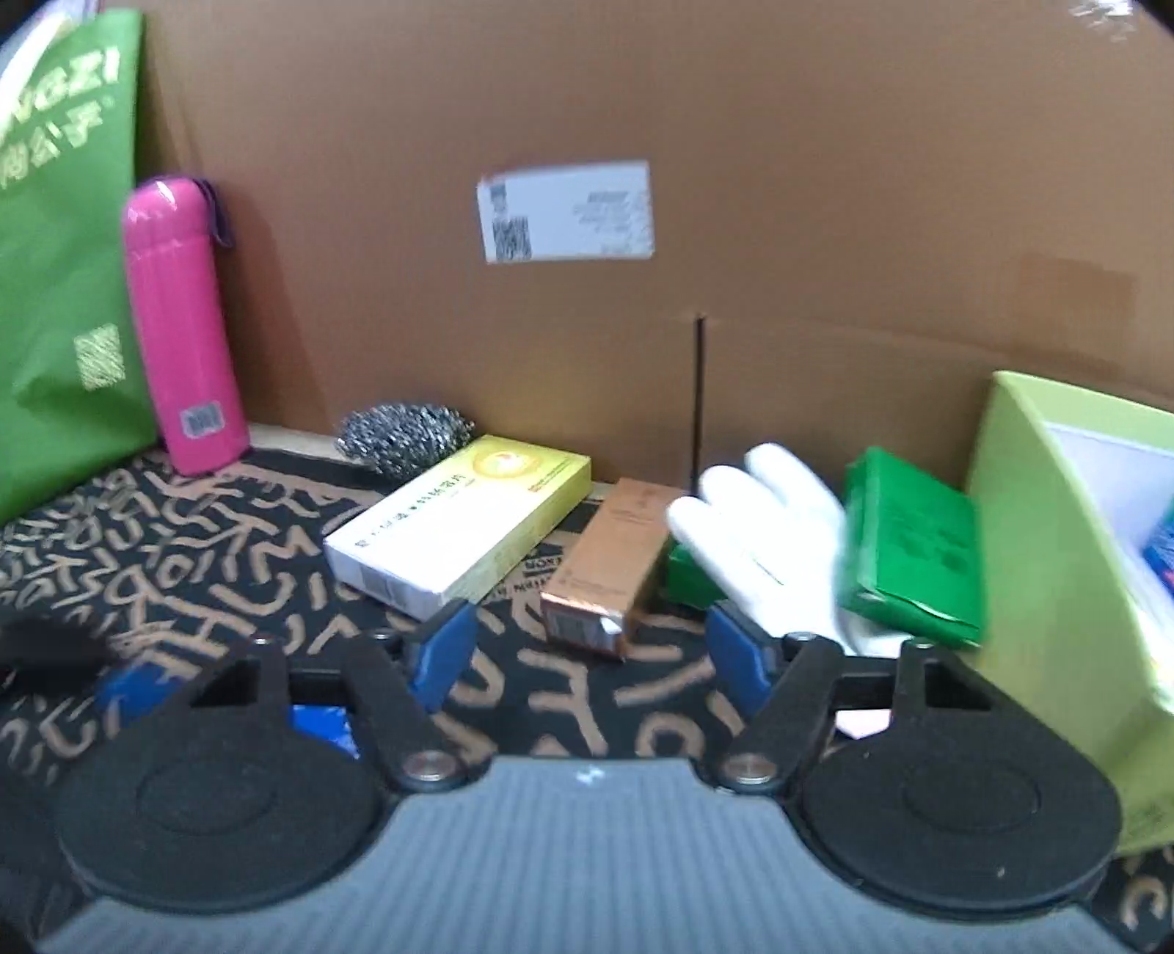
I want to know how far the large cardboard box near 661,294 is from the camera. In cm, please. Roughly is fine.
22 cm
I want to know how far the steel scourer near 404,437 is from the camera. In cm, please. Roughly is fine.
27 cm
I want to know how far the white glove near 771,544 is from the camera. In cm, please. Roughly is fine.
18 cm
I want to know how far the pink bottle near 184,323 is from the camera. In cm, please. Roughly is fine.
26 cm
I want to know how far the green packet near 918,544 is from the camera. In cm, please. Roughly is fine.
16 cm
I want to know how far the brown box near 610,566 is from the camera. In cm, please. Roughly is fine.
19 cm
